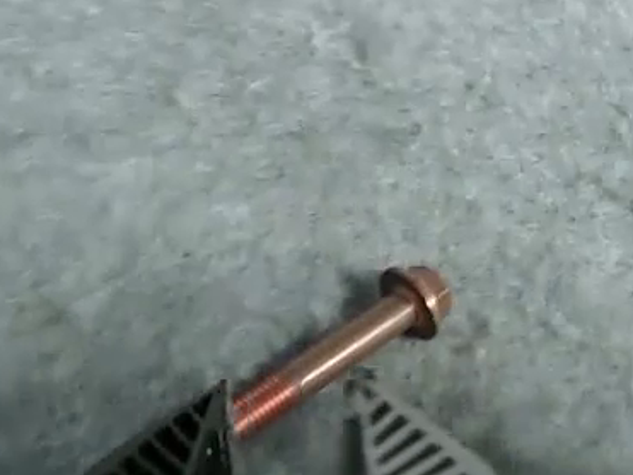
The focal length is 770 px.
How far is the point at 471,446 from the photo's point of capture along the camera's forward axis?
0.18m

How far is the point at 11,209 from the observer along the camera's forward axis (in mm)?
191

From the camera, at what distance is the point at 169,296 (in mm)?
188

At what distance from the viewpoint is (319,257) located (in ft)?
0.68

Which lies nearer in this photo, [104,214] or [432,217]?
[104,214]

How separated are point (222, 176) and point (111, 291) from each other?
4.8cm

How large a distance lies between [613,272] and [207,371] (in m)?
0.12

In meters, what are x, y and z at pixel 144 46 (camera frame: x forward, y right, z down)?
(0.234, -0.052, -0.057)

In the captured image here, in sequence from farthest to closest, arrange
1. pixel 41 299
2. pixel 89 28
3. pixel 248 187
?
pixel 89 28
pixel 248 187
pixel 41 299

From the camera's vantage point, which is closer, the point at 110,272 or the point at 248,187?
the point at 110,272

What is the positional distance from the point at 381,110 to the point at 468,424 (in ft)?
0.34

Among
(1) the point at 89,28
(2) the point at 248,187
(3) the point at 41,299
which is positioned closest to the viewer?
(3) the point at 41,299

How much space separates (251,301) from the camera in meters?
0.19

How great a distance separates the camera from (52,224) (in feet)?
0.63

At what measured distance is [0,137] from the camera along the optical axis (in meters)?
0.20

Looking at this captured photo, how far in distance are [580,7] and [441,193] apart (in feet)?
0.38

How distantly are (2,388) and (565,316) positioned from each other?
5.74 inches

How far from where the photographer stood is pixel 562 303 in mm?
216

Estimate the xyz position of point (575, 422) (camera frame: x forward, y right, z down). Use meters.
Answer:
(0.195, 0.065, 0.047)

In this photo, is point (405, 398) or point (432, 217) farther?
point (432, 217)

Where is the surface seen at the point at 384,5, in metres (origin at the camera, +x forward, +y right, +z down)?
(0.271, 0.023, -0.078)

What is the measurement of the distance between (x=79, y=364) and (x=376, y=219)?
9.1 centimetres

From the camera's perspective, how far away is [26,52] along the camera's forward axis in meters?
0.22
